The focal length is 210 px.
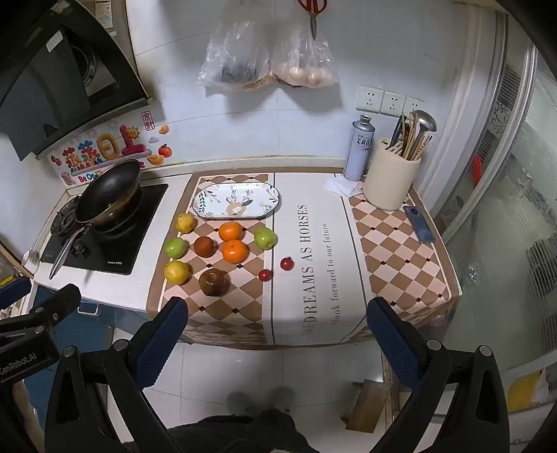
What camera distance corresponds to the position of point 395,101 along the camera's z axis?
1.815 ft

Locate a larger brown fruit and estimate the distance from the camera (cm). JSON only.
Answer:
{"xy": [213, 282], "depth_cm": 46.5}

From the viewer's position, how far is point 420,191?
2.411 feet

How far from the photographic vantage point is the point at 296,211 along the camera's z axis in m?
0.662

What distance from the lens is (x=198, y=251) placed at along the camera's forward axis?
54.9 cm

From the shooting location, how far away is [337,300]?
0.487 m

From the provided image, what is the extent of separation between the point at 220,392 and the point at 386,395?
893mm

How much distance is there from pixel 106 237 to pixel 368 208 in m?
0.935

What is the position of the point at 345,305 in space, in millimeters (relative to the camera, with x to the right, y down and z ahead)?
(161, 164, 478)

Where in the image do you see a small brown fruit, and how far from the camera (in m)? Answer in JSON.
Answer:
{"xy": [203, 246], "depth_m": 0.542}

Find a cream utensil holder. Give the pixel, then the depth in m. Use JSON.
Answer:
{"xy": [392, 181], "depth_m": 0.573}

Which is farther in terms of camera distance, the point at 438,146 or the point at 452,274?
the point at 438,146

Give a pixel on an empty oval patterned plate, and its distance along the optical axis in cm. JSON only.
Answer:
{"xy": [237, 199], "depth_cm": 68.9}

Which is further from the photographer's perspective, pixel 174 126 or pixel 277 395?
pixel 277 395

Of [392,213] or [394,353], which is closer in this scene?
[394,353]

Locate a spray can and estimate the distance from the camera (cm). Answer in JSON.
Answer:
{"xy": [359, 148], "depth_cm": 64.4}

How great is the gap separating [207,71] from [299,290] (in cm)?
59.3

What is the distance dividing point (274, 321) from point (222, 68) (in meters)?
0.631

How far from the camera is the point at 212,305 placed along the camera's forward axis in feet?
1.591

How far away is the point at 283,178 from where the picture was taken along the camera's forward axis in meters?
0.764

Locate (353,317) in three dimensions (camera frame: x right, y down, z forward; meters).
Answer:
(0.182, 0.193, 0.471)

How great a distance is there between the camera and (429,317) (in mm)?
557

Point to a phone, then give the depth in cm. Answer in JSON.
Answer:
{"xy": [420, 224], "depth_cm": 61.5}
